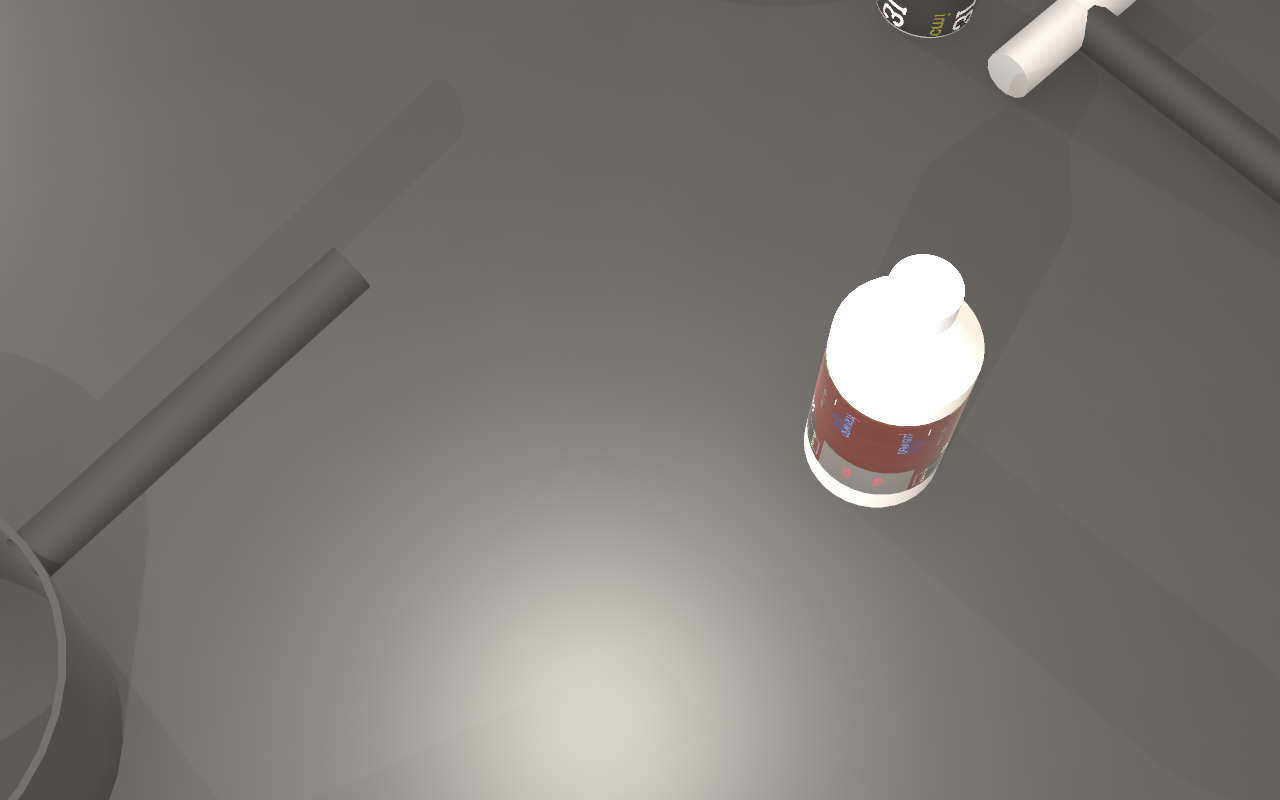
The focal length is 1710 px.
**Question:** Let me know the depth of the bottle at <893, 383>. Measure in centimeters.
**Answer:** 68.3

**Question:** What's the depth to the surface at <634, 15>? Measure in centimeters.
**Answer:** 90.0

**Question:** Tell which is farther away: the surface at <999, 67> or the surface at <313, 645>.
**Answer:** surface at <999, 67>

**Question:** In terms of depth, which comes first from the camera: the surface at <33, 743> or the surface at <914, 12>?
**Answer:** surface at <33, 743>

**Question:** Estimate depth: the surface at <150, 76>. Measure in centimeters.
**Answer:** 87.6

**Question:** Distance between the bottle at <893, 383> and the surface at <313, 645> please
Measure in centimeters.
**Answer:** 27.6

